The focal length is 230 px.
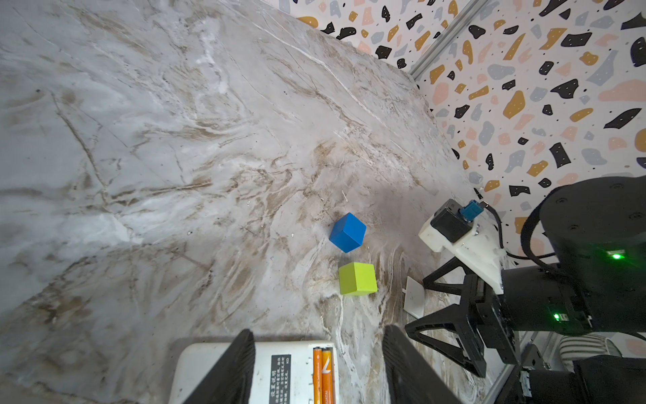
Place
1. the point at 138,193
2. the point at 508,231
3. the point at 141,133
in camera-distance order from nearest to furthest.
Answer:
the point at 138,193 < the point at 141,133 < the point at 508,231

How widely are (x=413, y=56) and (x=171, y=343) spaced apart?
2.926ft

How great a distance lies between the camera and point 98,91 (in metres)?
0.214

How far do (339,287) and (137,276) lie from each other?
0.191m

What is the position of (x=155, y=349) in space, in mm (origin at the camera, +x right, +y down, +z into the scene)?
(-117, 92, 164)

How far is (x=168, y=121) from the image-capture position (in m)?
0.238

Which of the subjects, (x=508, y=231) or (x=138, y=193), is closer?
(x=138, y=193)

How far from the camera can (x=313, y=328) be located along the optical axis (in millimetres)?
230

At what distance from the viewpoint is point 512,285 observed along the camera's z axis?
227 millimetres

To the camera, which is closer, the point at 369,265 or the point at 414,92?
the point at 369,265

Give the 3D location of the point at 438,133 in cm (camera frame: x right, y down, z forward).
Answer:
(34.6, -21.1, 65.3)

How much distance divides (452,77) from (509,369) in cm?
72.2

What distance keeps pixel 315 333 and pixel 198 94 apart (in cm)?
28.6

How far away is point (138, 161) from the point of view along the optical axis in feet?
0.681

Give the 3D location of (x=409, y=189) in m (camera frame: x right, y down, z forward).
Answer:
(0.175, -0.040, 0.438)

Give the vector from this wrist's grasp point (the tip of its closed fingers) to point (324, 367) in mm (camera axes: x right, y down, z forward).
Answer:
(6, 80, 111)

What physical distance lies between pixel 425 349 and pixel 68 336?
0.351 metres

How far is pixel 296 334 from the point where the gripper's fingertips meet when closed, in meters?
0.140

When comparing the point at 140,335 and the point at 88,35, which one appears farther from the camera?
the point at 88,35

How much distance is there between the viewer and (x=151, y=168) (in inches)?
8.28

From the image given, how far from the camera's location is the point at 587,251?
0.497 feet

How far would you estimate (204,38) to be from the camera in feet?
1.032

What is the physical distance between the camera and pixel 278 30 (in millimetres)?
424

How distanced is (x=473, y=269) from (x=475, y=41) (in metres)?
0.724

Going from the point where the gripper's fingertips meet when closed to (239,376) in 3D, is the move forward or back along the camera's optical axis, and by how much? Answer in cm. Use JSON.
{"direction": "back", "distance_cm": 1.8}

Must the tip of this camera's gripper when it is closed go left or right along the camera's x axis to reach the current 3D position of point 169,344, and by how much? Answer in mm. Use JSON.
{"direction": "left", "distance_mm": 110}

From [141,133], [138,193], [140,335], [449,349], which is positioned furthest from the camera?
[449,349]
